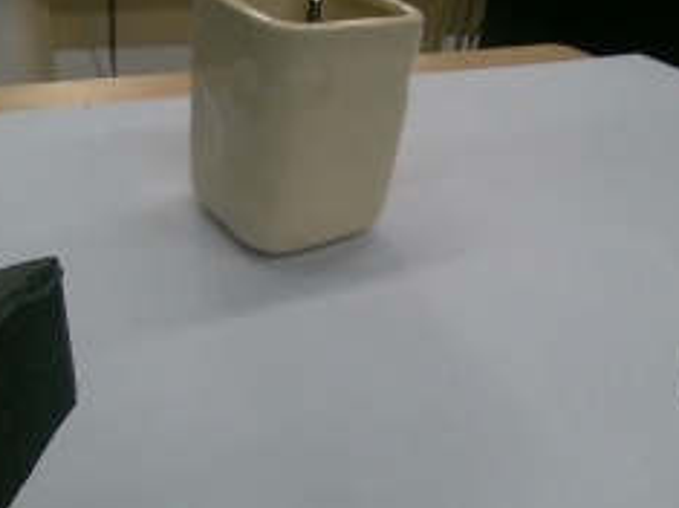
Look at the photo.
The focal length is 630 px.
Distance of point (596,342) from camera < 10 centimeters? Write 1 for yes and 0 for no. 0
Depth reading at point (114,463)? Tell me briefly. The distance from the camera to point (114,463) is 19.1 centimeters.
Which one is more distant from the lens: point (44,4) or point (463,114)? Tell me briefly. Given point (44,4) and point (463,114), the farther one from the lens is point (44,4).
Please tell me the depth of point (47,99) as seen from the camera. Tell me briefly. From the viewpoint of this photo, point (47,99) is 45.9 centimeters away.
Work out how far point (504,177) is from the camera's viewpoint. Tell me briefly. In camera coordinates, point (504,177) has a depth of 40.4 centimeters.
In this picture, how far from the camera is point (423,223)? Tell me briefly. The distance between the lens and point (423,223) is 34.2 centimeters.
